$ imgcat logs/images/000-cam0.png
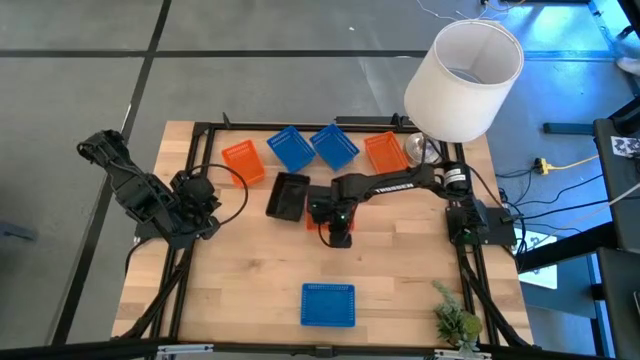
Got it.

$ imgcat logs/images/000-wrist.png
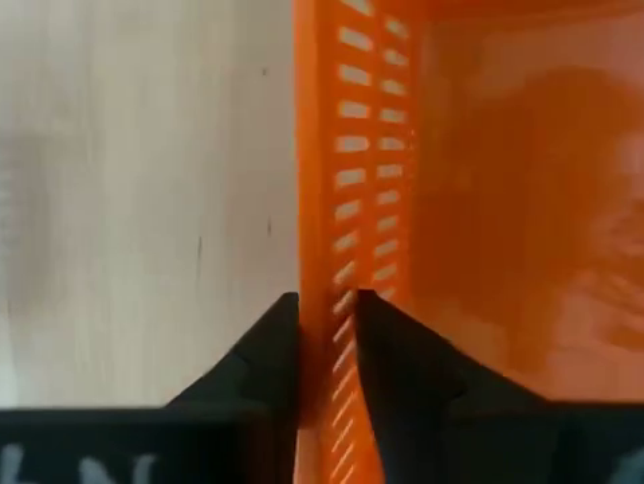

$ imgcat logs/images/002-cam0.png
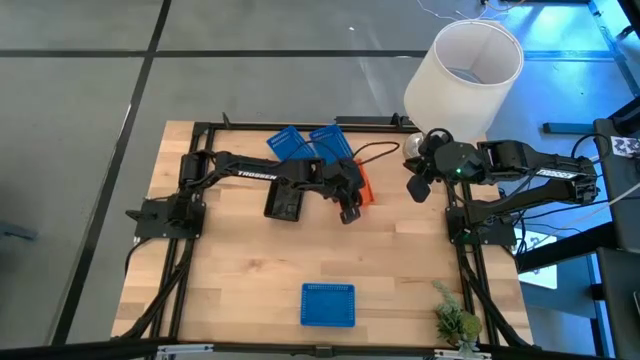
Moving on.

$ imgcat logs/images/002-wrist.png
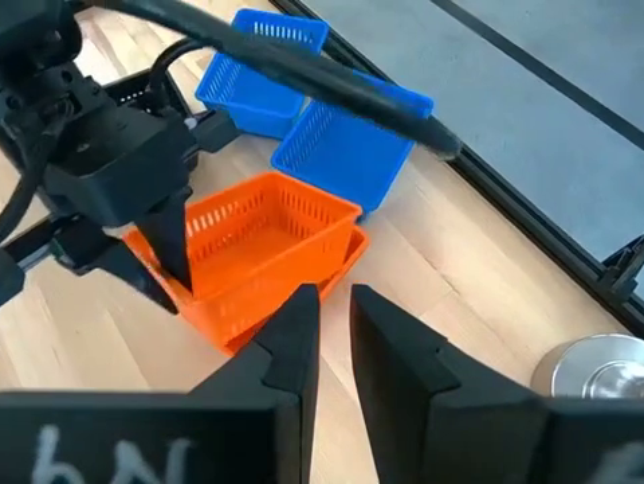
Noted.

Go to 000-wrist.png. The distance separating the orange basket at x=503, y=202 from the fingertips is 2.3 in.
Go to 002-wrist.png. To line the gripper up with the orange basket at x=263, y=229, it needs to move 1.3 in to the left.
